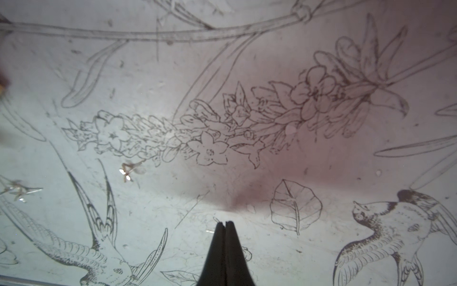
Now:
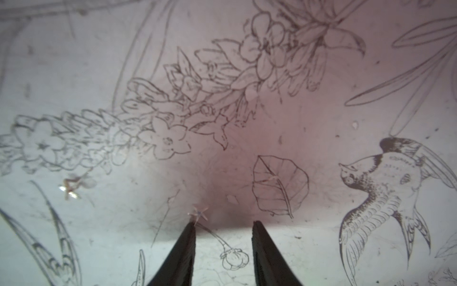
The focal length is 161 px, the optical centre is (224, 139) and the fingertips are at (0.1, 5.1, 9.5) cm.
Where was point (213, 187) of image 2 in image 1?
[237, 195]
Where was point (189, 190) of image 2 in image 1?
[217, 193]
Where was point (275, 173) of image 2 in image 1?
[293, 196]
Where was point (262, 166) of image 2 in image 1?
[284, 189]
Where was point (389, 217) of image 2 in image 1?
[388, 255]
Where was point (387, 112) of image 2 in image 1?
[413, 168]
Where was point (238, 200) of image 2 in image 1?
[255, 209]
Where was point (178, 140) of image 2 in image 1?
[218, 153]
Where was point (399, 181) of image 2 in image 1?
[407, 228]
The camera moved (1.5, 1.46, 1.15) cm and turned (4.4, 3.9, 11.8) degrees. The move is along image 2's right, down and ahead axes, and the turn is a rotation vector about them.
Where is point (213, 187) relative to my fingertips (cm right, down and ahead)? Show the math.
Match in image 1: (237, 195)
Lens distortion: small
With the camera's turn undone = (237, 195) rotated by (-4.4, -3.9, -11.8) degrees = (239, 206)
Parallax in x = 239 - 213 = 26 px
Pixels from centre = 239 - 224 = 15 px
Depth = (focal length × move right - pixels from centre × move ahead) / parallax = (161 × 1.5 - 15 × 1.15) / 26 = (241.5 - 17.25) / 26 = 224.25 / 26 = 8.6 cm
Right of the camera ≈ -0.6 cm
Down from the camera ≈ 2.4 cm
From the fingertips = (right, down, depth) - fingertips = (-0.6, 2.4, 8.6) - (0.1, 5.1, 9.5) = (-0.7, -2.7, -0.9) cm
Between the fingers? no
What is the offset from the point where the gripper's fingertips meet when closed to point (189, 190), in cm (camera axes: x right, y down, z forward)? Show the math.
Match in image 1: (217, 193)
Lens distortion: small
With the camera's turn undone = (217, 193) rotated by (-4.4, -3.9, -11.8) degrees = (219, 209)
Parallax in x = 219 - 189 = 30 px
Pixels from centre = 219 - 224 = -5 px
Depth = (focal length × move right - pixels from centre × move ahead) / parallax = (161 × 1.5 - (-5) × 1.15) / 30 = (241.5 - (-5.75)) / 30 = 247.25 / 30 = 8.2 cm
Right of the camera ≈ -1.8 cm
Down from the camera ≈ 2.4 cm
From the fingertips = (right, down, depth) - fingertips = (-1.8, 2.4, 8.2) - (0.1, 5.1, 9.5) = (-1.9, -2.7, -1.3) cm
Between the fingers? no
